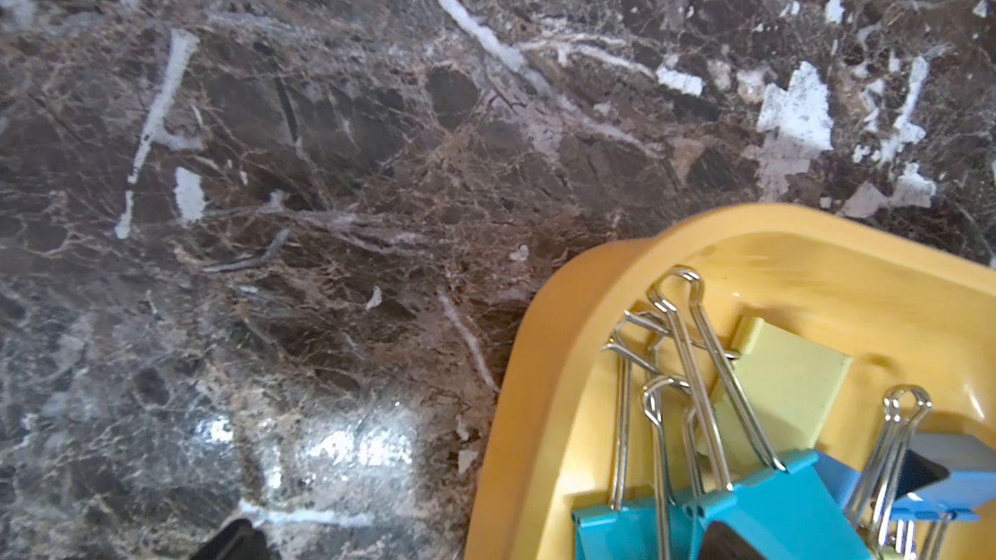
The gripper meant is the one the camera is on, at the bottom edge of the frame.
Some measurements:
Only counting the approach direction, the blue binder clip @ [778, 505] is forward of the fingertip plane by 3.3 centimetres.
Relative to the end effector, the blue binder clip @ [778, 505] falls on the right.
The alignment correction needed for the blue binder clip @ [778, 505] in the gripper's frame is 8.8 centimetres to the right and 3.1 centimetres down.
